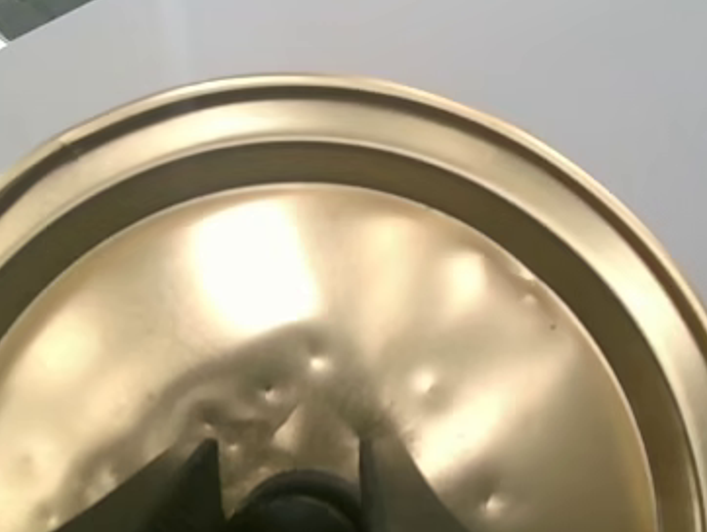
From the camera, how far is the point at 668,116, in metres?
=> 0.271 metres.
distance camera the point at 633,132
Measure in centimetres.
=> 26.9 centimetres.
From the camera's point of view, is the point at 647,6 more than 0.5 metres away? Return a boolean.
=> False
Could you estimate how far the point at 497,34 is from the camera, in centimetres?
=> 27.8 centimetres.
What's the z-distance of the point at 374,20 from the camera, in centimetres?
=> 27.8 centimetres.
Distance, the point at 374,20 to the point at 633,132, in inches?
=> 4.0 inches.
